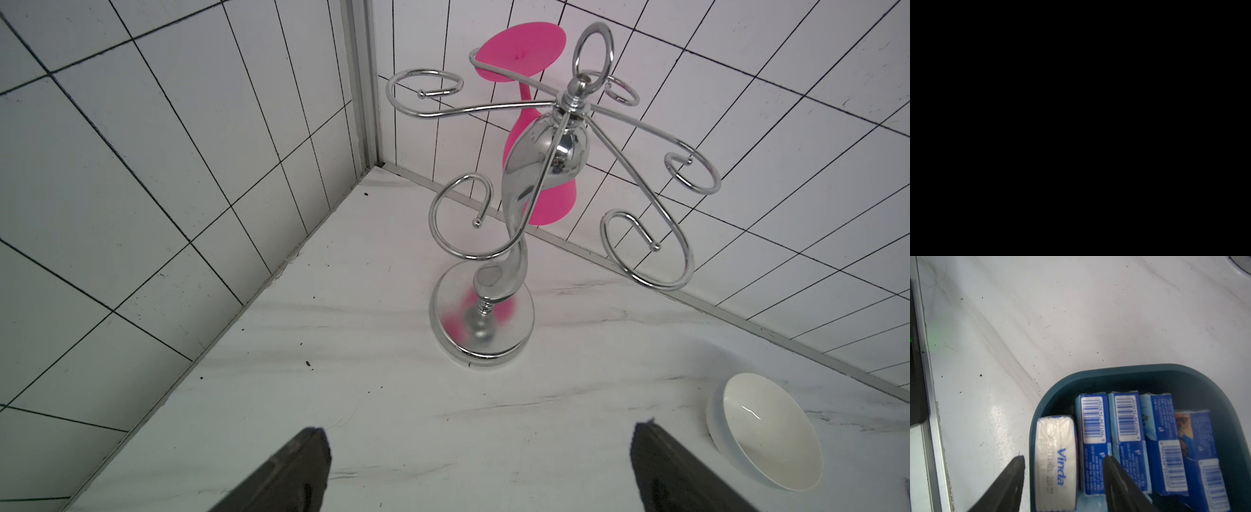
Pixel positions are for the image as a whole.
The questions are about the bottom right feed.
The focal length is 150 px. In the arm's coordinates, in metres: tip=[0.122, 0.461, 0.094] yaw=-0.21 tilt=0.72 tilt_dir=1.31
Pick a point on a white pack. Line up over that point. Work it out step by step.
White pack: at (1056, 442)
Going straight down, the gripper lands at: (1065, 464)
Gap right in the picture ≈ -0.007 m
Gap up in the picture ≈ 0.012 m
Picture right, in the arm's axes = (cos(yaw), sin(yaw)) = (cos(-0.21), sin(-0.21)) = (0.978, -0.208)
Picture up, in the arm's axes = (-sin(yaw), cos(yaw)) = (0.208, 0.978)
Move = gap right * picture right + gap up * picture up = -0.007 * (0.978, -0.208) + 0.012 * (0.208, 0.978) = (-0.004, 0.013) m
Target = tip + move = (0.122, 0.461) + (-0.004, 0.013) = (0.118, 0.474) m
Length of the move = sqrt((-0.004)^2 + 0.013^2) = 0.014 m
Lined up already (within 0.02 m)? 0.014 < 0.02, so yes
